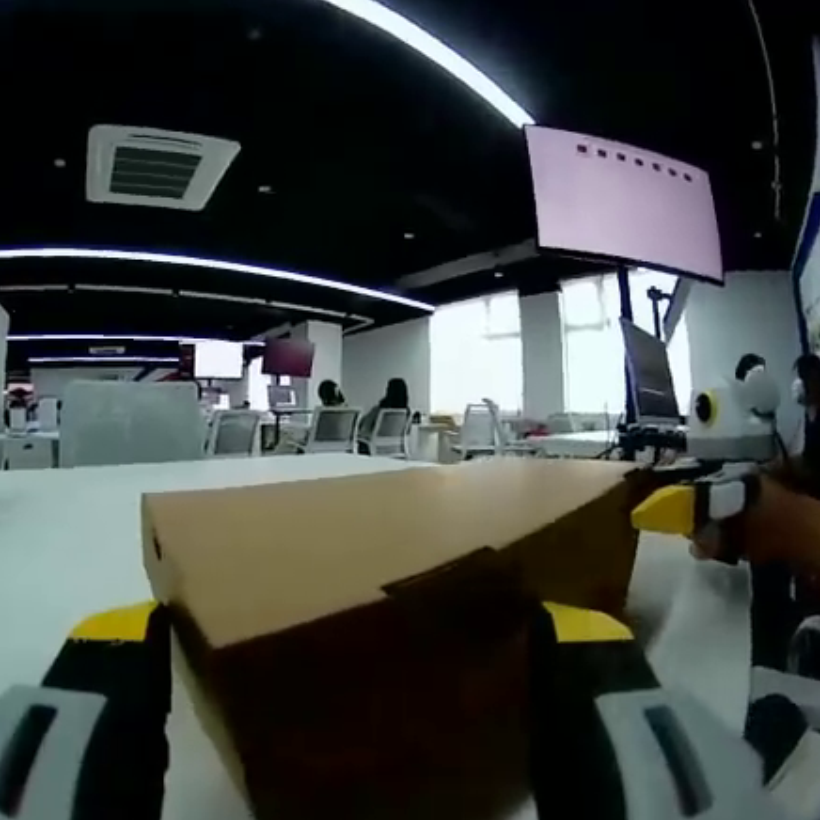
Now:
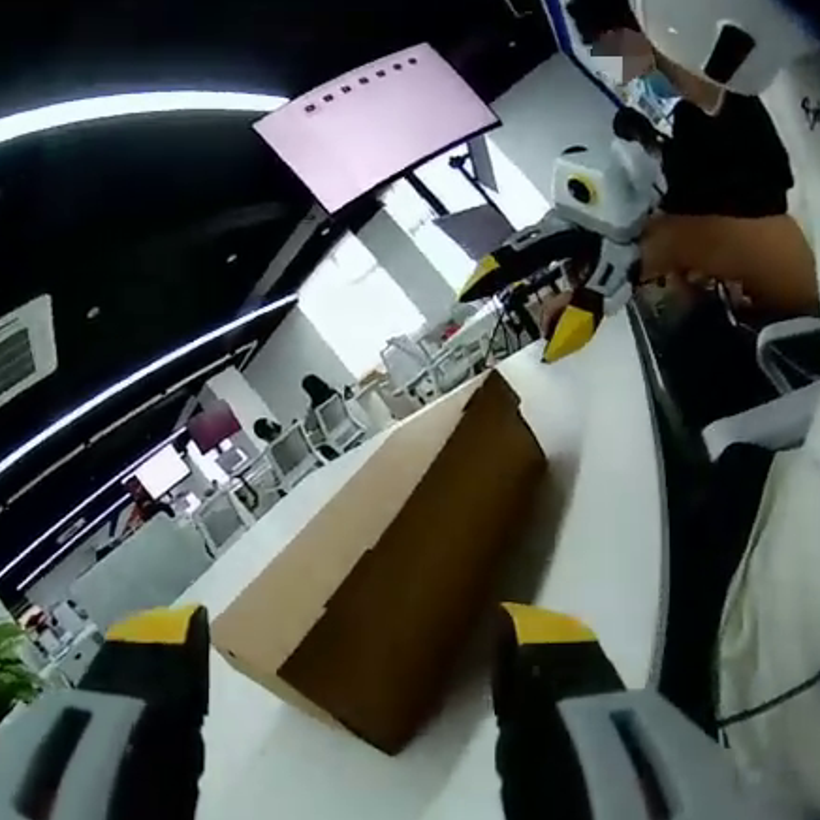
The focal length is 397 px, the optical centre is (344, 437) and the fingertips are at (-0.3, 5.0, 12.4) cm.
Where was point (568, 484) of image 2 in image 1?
[644, 638]
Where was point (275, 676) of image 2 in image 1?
[210, 645]
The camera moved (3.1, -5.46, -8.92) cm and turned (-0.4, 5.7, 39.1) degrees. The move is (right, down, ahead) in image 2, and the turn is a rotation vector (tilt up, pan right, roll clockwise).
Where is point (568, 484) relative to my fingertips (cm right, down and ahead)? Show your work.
Same point in image 1: (644, 638)
Lens distortion: too large to triangulate
Depth by eye: about 28.5 cm
Right of the camera: about 18.3 cm
Down from the camera: about 3.8 cm
Offset = (right, down, depth) - fingertips = (18.3, 3.8, 28.5) - (-0.3, 5.0, 12.4) = (18.6, -1.2, 16.1) cm
Is that point where the fingertips would close? no
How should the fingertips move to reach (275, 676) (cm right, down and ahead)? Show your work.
Same point in image 1: (210, 645)
Lens distortion: too large to triangulate
Depth by eye: about 15.6 cm
Right of the camera: about -3.1 cm
Down from the camera: about 10.9 cm
Offset = (right, down, depth) - fingertips = (-3.1, 10.9, 15.6) - (-0.3, 5.0, 12.4) = (-2.8, 5.9, 3.2) cm
Is that point where the fingertips would close? no
